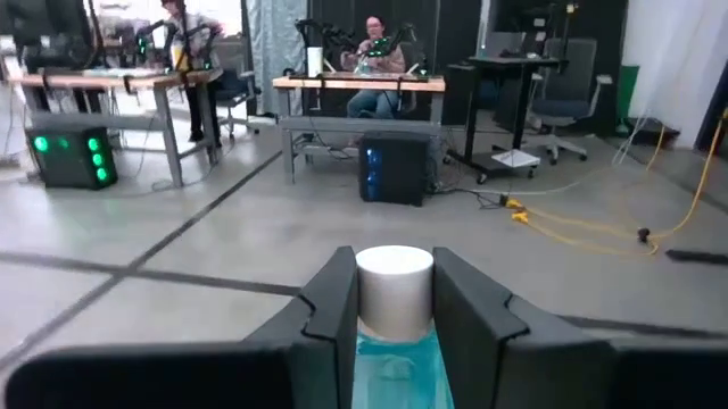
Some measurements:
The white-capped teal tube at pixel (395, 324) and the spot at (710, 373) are six centimetres apart.
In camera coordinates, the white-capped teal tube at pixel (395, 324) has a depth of nine centimetres.
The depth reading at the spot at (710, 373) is three centimetres.
